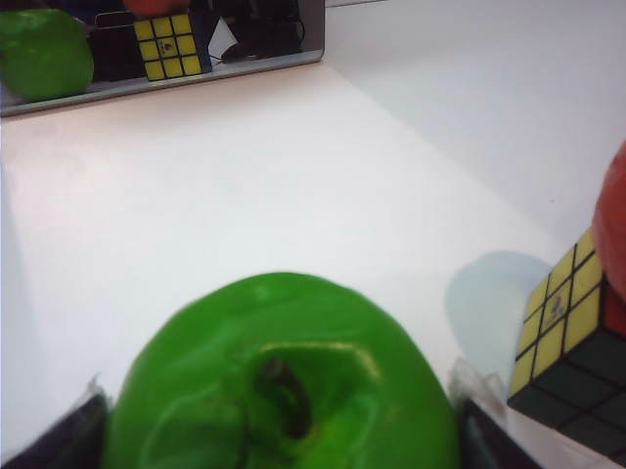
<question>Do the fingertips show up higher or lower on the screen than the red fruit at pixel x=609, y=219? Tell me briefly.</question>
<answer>The fingertips are lower in the frame.</answer>
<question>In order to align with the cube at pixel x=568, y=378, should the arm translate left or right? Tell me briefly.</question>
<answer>It's right for the cube at pixel x=568, y=378.</answer>
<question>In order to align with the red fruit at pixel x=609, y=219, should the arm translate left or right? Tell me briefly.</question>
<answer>It's right for the red fruit at pixel x=609, y=219.</answer>
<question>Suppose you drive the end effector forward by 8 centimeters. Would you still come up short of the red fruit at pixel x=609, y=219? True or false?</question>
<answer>false</answer>
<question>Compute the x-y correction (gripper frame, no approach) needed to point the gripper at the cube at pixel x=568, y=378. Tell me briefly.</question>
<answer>It's 8.7 centimeters to the right and 2.9 centimeters down.</answer>
